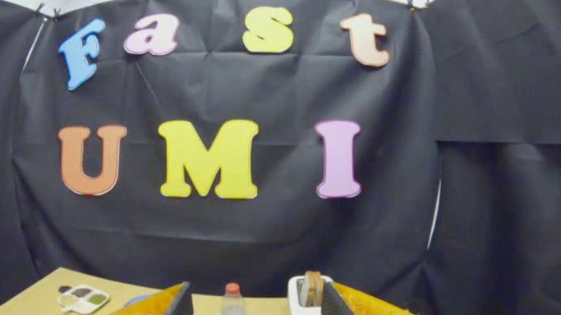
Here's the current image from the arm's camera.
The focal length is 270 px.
Measured from the camera, the small white tray at pixel 83,299 is 22 inches away.
The z-distance from the camera to point 215,140 is 35 inches.
The camera's distance to point 218,6 comes out to 35 inches.
